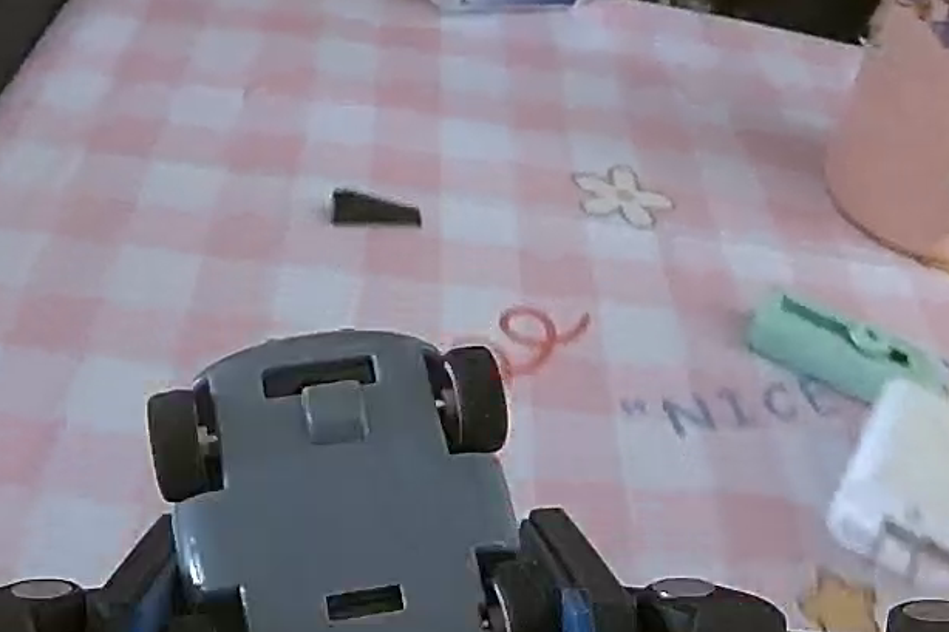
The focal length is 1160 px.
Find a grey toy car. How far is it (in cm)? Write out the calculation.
Position in the image: (345, 521)
Endpoints: (182, 595), (517, 549)
Apparent span = sqrt((517 - 182)**2 + (595 - 549)**2) = 338 px
Physical span ~ 3.6 cm
Depth = focal length * physical span / apparent span = 1160 * 3.6 / 338 = 12.4 cm
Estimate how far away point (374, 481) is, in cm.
12.3
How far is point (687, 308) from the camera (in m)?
0.381
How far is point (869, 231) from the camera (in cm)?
42.9
